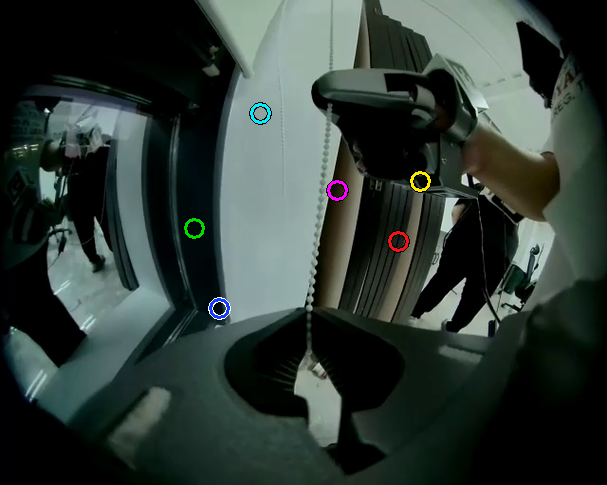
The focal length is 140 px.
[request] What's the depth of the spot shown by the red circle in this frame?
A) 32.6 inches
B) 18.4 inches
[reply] B) 18.4 inches
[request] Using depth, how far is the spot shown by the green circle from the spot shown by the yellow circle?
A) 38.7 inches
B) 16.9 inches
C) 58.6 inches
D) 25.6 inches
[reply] B) 16.9 inches
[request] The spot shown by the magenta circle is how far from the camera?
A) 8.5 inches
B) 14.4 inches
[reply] B) 14.4 inches
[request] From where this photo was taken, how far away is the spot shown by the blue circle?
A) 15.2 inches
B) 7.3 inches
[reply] A) 15.2 inches
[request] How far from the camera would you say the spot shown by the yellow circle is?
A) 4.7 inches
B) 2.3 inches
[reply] A) 4.7 inches
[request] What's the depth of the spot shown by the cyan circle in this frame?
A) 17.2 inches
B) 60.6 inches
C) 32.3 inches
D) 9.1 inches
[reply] D) 9.1 inches
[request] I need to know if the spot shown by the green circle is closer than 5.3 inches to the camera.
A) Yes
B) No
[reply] B) No
